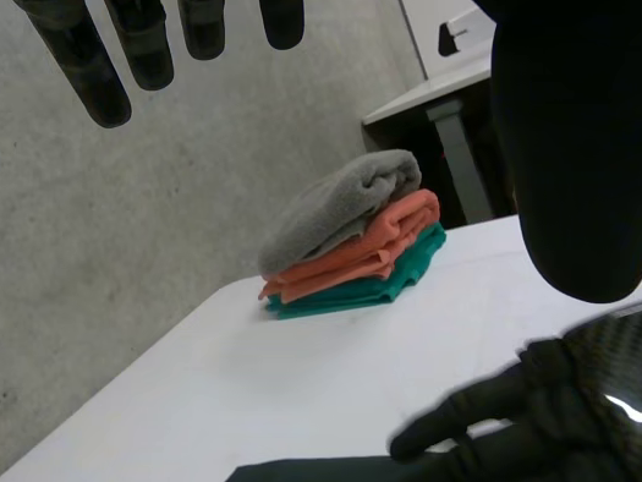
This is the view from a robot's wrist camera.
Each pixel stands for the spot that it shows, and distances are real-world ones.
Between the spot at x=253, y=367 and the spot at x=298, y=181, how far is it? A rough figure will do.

798 mm

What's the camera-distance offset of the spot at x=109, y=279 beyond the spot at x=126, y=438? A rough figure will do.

222 mm

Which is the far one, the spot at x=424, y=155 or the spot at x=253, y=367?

The spot at x=424, y=155

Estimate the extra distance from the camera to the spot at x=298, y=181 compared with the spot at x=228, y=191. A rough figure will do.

259 mm

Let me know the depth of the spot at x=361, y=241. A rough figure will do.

557 mm

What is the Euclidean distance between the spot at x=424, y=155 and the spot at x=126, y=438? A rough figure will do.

1585 mm

